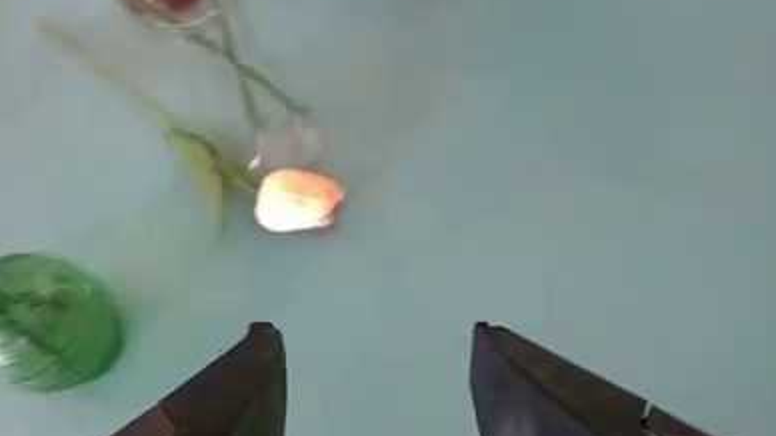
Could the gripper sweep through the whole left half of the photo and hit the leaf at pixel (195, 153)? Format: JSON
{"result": "yes"}
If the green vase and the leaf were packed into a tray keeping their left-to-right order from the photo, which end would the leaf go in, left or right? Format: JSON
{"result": "right"}
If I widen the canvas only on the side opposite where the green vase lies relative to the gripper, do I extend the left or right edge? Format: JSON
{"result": "right"}
